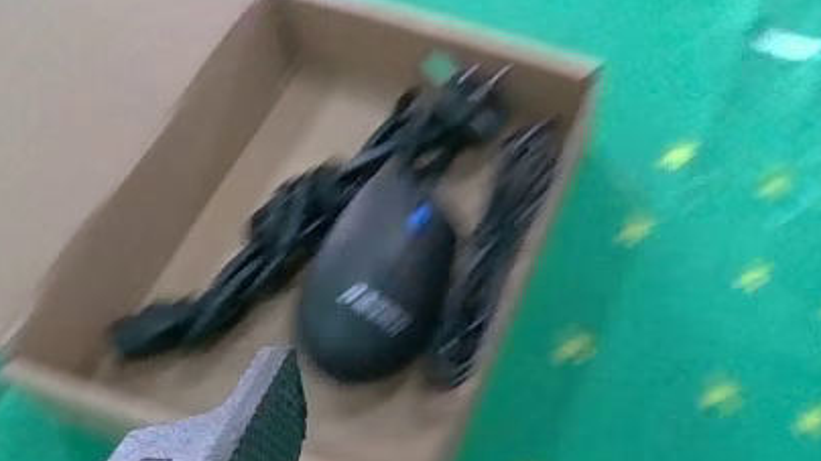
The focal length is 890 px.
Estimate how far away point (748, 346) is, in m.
0.414
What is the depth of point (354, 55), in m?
0.469
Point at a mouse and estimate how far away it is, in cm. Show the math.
Location: (376, 275)
Edge pixels: (328, 375), (432, 193)
Size in the image = √((432 − 328)² + (375 − 193)²) = 210 px
Actual size ≈ 9.3 cm
Distance = focal length × actual size / size in the image = 890 × 9.3 / 210 = 39.4 cm
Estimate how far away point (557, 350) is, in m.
0.417
